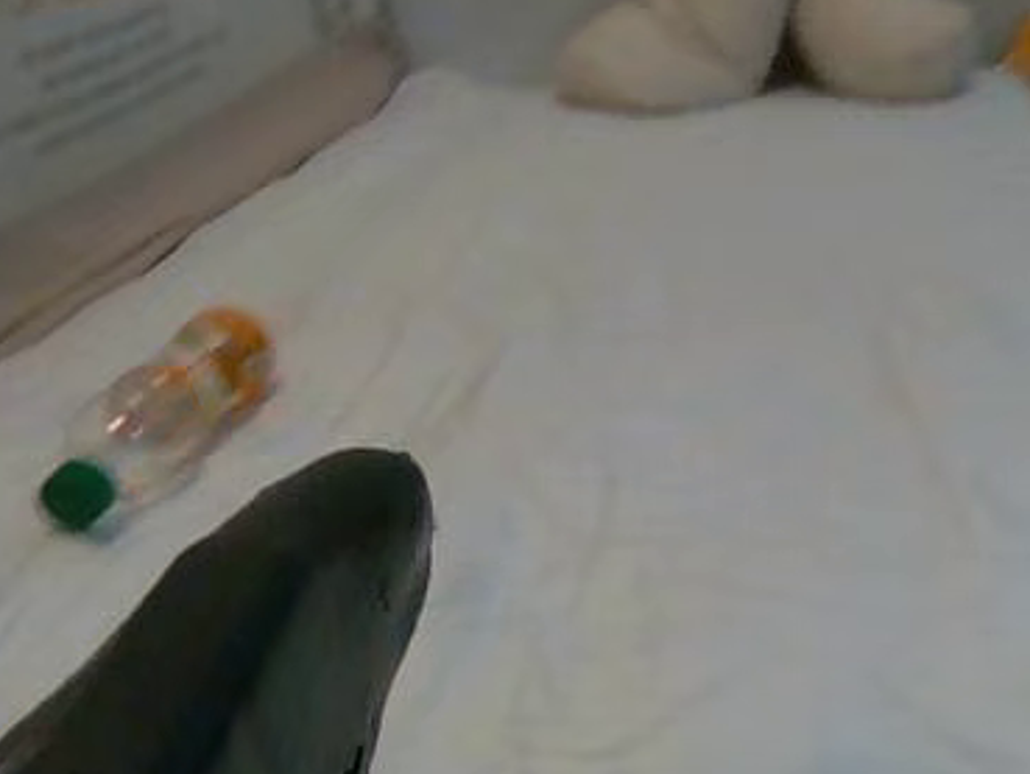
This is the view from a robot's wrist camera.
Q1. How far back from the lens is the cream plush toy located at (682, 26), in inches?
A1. About 48.3 in from the camera.

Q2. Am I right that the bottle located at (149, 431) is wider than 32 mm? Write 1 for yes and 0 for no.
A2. 1

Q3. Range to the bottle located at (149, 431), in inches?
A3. Roughly 22.6 in from the viewpoint.

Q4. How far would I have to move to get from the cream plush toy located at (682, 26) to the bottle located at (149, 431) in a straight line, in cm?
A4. roughly 82.2 cm

